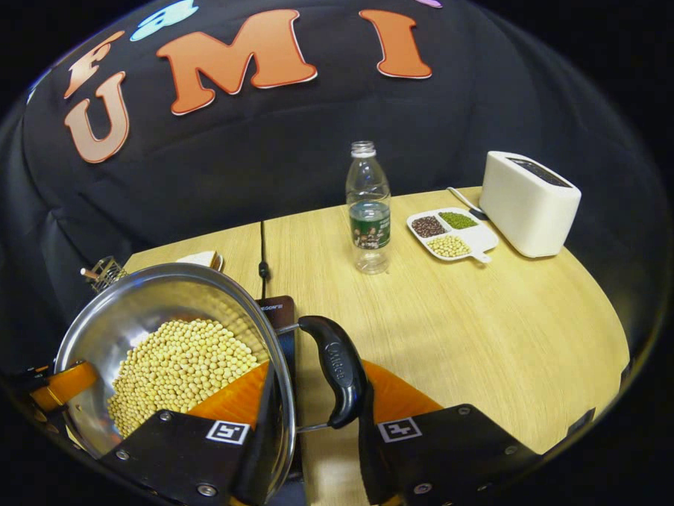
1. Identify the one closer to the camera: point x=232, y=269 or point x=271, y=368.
Point x=271, y=368
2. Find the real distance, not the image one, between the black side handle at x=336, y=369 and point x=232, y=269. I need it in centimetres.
37.7 cm
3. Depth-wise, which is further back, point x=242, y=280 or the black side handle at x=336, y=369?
Point x=242, y=280
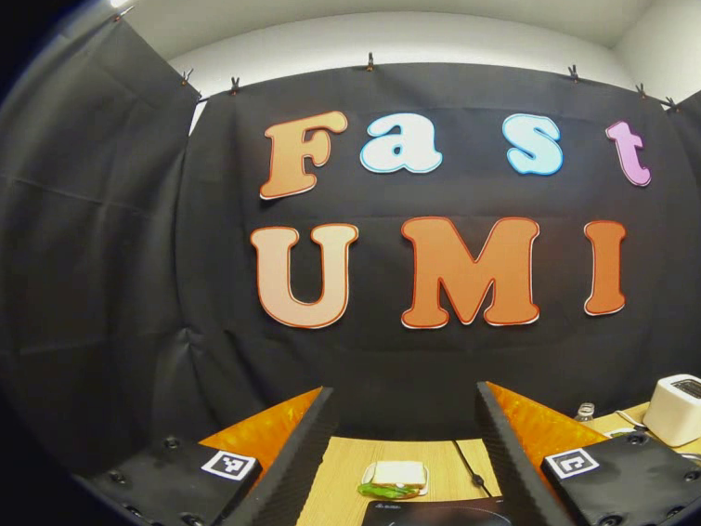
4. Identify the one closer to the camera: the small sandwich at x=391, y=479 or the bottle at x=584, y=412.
The bottle
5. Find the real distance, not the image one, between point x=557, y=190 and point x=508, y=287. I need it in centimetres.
36.4 cm
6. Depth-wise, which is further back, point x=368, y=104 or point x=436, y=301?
Point x=368, y=104
